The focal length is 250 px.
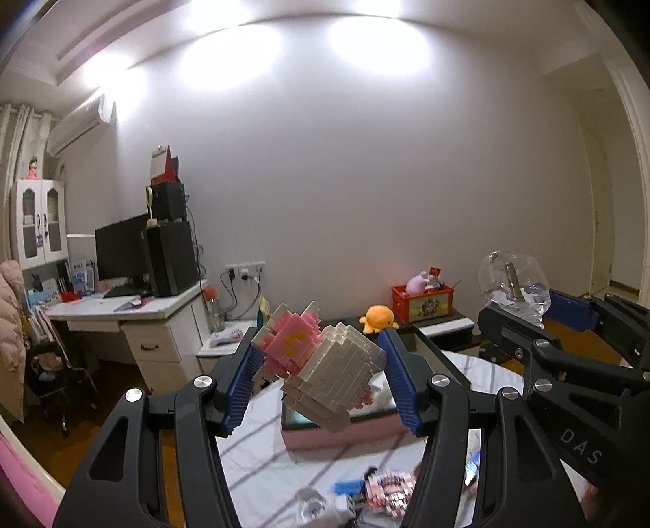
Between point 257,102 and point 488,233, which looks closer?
point 257,102

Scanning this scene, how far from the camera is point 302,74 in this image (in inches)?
46.96

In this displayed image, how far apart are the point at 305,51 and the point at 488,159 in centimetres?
142.1

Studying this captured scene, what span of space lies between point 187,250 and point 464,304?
1775 mm

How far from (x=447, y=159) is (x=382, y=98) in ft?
1.830

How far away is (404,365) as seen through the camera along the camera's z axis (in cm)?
8.2

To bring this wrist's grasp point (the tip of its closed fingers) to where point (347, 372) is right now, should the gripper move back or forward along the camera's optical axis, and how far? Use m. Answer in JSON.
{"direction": "back", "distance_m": 0.045}

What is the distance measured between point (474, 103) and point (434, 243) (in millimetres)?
1122

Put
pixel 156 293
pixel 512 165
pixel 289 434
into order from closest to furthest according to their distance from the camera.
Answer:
1. pixel 289 434
2. pixel 156 293
3. pixel 512 165

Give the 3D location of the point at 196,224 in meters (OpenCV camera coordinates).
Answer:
(-0.724, -0.250, 1.337)

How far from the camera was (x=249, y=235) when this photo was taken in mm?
1364

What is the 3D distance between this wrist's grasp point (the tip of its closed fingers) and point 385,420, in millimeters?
240

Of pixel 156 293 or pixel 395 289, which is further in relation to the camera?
pixel 395 289

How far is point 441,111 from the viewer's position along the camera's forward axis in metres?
1.263

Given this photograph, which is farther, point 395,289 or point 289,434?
point 395,289

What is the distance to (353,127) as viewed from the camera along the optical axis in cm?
127.3

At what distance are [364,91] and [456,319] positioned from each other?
1.438 metres

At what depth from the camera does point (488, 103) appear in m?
1.245

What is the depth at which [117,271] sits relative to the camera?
3.891ft

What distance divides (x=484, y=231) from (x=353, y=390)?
1763 mm

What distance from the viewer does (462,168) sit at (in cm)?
134.0

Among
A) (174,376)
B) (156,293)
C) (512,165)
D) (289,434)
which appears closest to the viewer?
(289,434)

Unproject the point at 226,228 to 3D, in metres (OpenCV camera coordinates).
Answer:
(-0.524, -0.223, 1.350)

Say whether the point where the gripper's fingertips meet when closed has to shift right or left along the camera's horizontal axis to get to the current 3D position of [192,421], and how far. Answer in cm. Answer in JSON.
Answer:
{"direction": "left", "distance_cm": 3.5}

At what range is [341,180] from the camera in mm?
1329

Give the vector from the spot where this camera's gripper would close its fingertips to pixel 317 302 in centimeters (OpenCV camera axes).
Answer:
(-0.5, 17.0, 132.1)

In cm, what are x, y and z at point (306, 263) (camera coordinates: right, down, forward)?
(-6.9, -1.9, 140.6)
